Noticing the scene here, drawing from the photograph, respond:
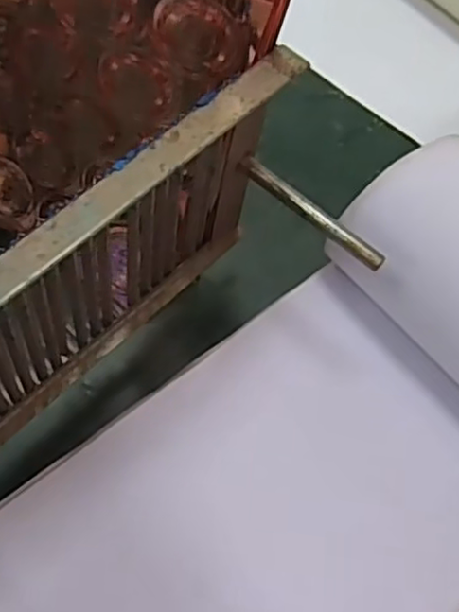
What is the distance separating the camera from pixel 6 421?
0.47 metres

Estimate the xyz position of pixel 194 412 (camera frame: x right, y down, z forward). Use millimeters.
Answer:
(-27, 80, 500)

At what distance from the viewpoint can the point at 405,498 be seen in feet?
1.59

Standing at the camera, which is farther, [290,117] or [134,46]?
[290,117]

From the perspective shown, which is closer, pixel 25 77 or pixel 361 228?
pixel 25 77

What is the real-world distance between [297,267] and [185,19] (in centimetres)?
29.6

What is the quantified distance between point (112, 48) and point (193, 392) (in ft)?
0.84

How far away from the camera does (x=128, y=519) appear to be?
0.47m

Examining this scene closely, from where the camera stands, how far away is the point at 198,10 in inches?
15.63

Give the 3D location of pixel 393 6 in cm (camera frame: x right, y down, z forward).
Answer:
(20.4, -37.7, 84.0)

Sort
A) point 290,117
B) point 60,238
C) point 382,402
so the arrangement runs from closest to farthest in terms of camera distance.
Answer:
1. point 60,238
2. point 382,402
3. point 290,117

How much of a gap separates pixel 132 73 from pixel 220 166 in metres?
0.09

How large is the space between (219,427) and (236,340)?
0.07 meters

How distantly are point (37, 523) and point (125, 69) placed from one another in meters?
0.33

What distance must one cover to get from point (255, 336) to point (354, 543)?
166 millimetres

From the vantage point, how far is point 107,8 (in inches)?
16.31

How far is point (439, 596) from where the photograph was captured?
0.46 metres

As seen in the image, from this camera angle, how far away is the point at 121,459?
48.3cm

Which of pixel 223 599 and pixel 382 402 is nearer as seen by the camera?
pixel 223 599

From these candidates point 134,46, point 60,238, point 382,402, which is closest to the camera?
point 60,238

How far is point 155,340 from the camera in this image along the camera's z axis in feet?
1.91

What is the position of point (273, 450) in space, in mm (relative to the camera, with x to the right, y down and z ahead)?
(32, 107, 498)

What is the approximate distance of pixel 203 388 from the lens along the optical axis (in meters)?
0.51
